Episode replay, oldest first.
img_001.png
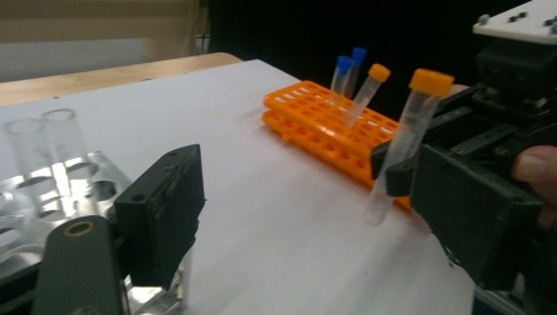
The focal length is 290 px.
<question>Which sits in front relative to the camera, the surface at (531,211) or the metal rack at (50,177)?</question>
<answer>the surface at (531,211)</answer>
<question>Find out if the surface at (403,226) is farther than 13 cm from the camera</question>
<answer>yes</answer>
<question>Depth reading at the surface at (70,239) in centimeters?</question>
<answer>6.4 cm</answer>
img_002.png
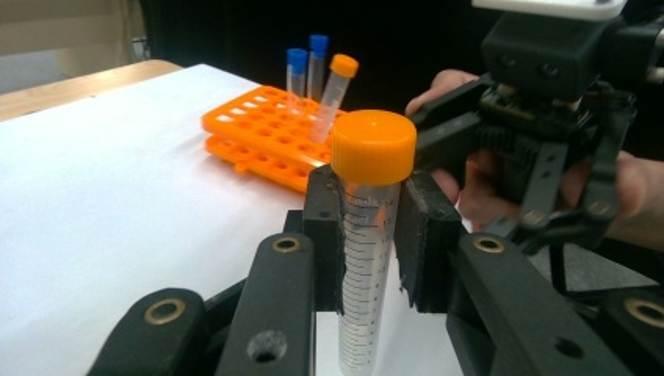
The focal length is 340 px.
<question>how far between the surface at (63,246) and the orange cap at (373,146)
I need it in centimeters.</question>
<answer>25.9 cm</answer>
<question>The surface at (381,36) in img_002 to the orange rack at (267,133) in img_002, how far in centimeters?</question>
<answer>76.0 cm</answer>
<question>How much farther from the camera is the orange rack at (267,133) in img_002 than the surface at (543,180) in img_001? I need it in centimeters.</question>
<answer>17.1 cm</answer>
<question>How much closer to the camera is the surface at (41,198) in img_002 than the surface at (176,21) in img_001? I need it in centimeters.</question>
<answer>137.7 cm</answer>
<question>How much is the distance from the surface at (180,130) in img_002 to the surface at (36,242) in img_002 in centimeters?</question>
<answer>18.7 cm</answer>
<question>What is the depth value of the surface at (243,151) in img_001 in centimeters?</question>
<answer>35.6 cm</answer>
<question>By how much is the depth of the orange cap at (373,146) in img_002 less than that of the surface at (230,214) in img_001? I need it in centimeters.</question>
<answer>18.8 cm</answer>
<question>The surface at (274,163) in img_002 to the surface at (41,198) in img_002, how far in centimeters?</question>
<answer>19.2 cm</answer>
